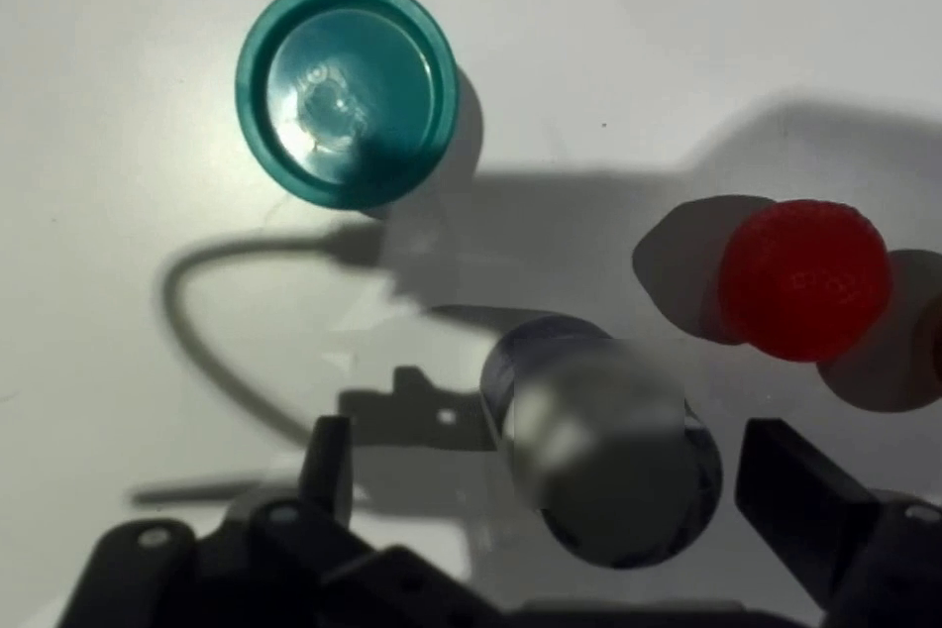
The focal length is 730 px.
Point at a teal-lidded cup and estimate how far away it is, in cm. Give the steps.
Location: (349, 93)
Edges: (236, 95), (459, 95)
Size in pixels = 459 - 236 = 223 px
Physical size ≈ 5.0 cm
Depth = focal length · physical size / size in pixels = 730 · 5.0 / 223 = 16.4 cm
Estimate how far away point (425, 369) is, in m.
0.234
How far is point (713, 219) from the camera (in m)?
0.225
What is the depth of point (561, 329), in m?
0.220
